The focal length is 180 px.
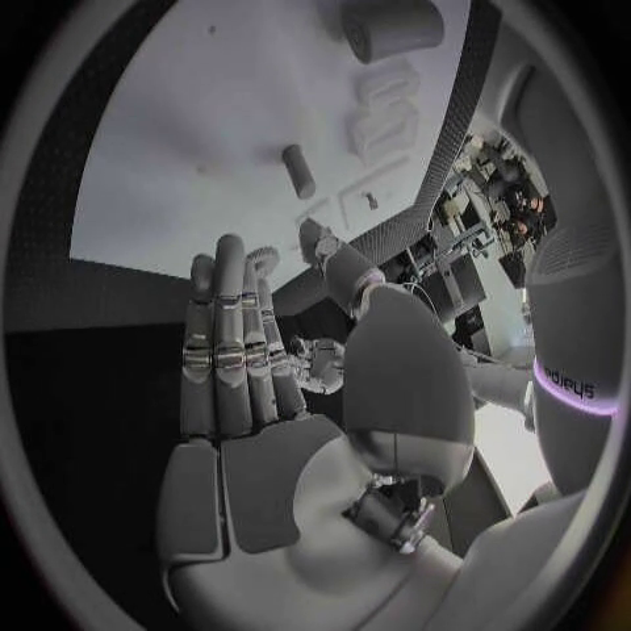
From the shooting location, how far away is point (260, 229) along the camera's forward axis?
216mm

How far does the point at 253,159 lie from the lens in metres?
0.126

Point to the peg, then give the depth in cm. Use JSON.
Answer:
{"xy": [299, 170], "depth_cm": 12.0}

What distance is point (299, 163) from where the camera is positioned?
0.398ft

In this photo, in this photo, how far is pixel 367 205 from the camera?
0.272 metres

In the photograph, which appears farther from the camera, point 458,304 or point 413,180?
point 458,304

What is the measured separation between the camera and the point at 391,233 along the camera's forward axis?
445 millimetres

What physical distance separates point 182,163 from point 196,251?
0.347 ft

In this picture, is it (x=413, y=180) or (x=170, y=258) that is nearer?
(x=170, y=258)

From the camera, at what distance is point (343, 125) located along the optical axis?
0.129 m

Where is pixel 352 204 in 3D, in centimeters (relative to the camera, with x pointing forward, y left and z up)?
(25.2, -6.6, 13.8)

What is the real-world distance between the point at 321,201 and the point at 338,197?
1.03 inches

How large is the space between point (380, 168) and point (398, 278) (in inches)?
59.14

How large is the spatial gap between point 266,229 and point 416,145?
0.749ft

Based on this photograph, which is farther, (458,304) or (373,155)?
(458,304)

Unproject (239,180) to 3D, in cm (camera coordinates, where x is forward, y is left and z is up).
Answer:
(13.8, 6.5, 9.9)

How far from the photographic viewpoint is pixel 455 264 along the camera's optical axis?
1058 millimetres

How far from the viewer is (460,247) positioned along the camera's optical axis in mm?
1051
